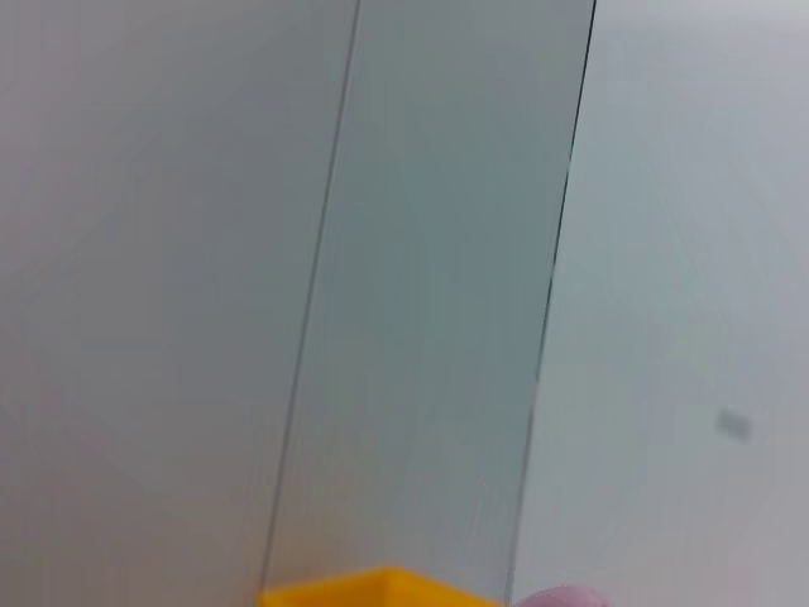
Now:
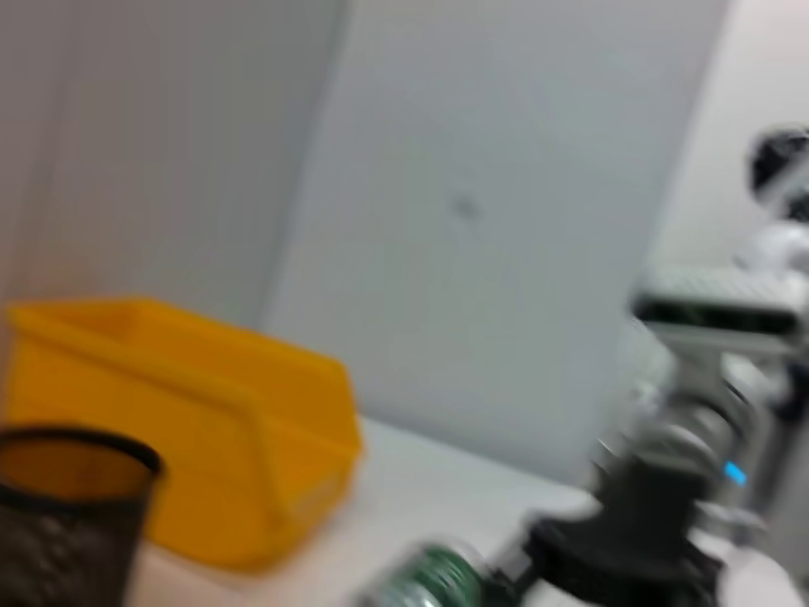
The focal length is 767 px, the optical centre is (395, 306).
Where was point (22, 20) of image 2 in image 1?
[272, 284]
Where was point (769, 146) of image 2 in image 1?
out of view
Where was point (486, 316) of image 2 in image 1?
[785, 546]
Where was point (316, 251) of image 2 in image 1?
[563, 474]
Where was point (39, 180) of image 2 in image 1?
[288, 435]
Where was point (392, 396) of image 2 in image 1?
out of view
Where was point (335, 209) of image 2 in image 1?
[580, 426]
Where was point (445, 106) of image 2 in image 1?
[694, 305]
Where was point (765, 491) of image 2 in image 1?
out of view
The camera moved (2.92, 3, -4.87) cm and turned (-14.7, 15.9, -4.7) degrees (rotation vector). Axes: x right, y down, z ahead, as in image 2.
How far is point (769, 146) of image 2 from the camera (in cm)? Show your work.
Same point in image 1: out of view, so can't triangulate
Depth by eye ≈ 187.9 cm
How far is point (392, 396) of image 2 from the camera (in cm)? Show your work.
Same point in image 1: out of view, so can't triangulate
Depth by eye ≈ 87.3 cm
